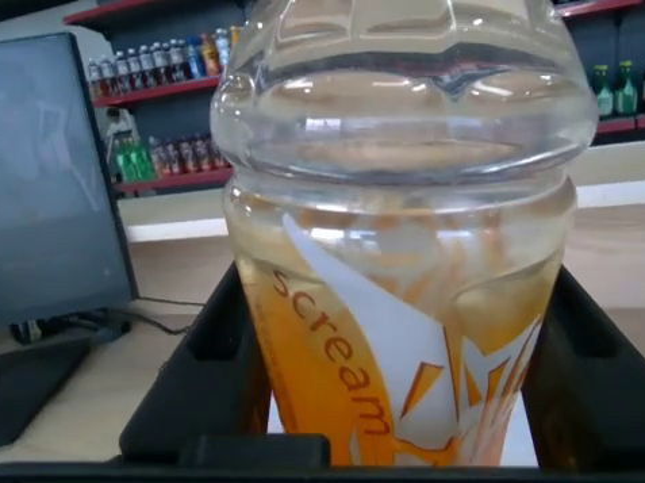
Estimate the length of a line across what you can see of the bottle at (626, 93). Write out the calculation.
Actual span: about 18.1 cm
Edge pixels: (626, 61), (626, 115)
Span in pixels = 115 - 61 = 54 px
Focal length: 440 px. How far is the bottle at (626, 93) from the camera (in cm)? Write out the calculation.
Depth = focal length * actual span / span in pixels = 440 * 18.1 / 54 = 147.5 cm
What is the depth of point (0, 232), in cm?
40.8
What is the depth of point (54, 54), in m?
0.389
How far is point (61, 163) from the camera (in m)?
0.402
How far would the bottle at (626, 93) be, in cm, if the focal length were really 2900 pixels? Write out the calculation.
Depth = focal length * actual span / span in pixels = 2900 * 18.1 / 54 = 972.0 cm
